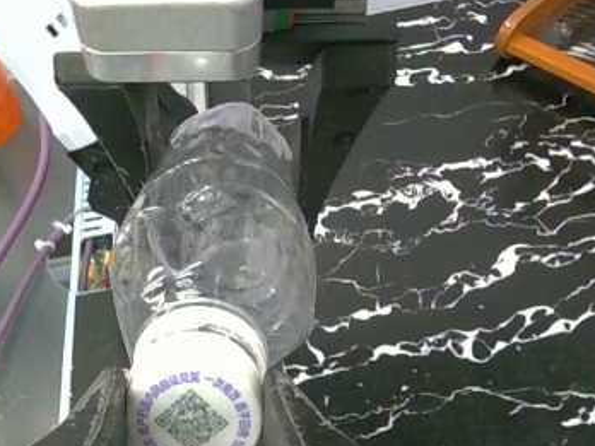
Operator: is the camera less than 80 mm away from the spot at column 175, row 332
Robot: no
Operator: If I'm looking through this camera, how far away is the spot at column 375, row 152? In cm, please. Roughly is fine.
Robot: 61
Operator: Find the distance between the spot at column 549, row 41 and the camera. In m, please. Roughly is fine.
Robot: 0.66
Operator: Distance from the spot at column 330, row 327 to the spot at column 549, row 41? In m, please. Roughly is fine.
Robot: 0.35
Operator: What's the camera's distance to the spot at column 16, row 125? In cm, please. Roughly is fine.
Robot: 67
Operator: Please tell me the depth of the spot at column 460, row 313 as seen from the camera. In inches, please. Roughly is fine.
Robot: 20
